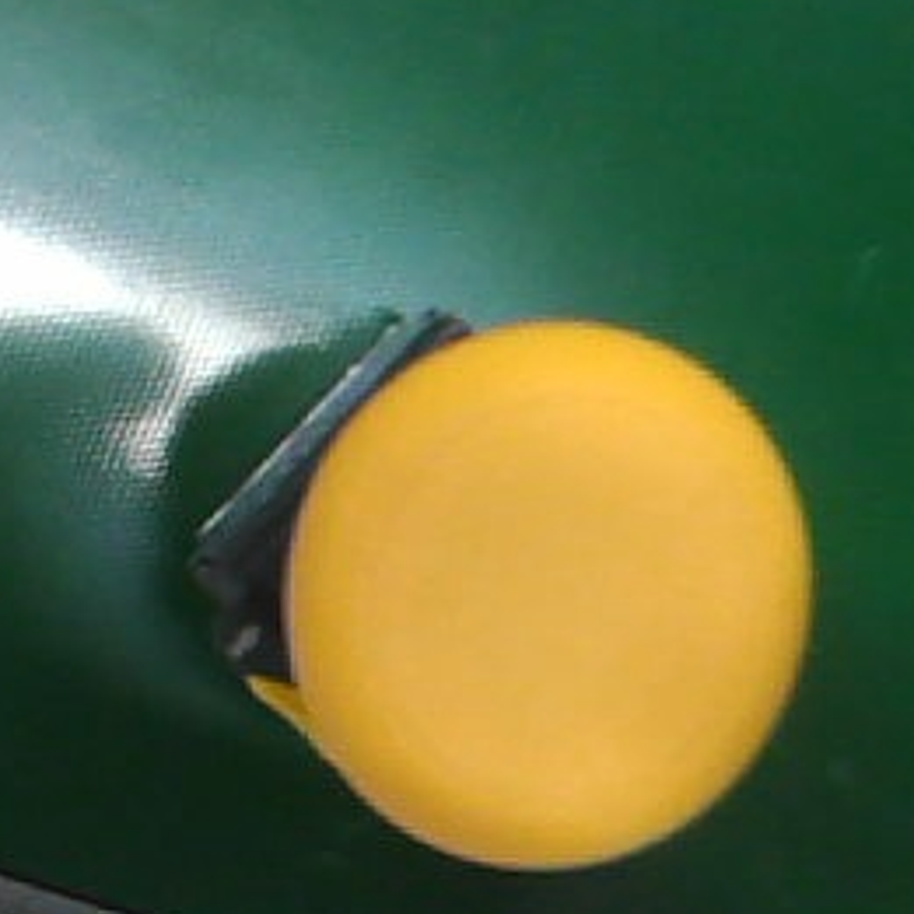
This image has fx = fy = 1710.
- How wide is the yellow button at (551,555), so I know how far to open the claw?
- 4.1 cm
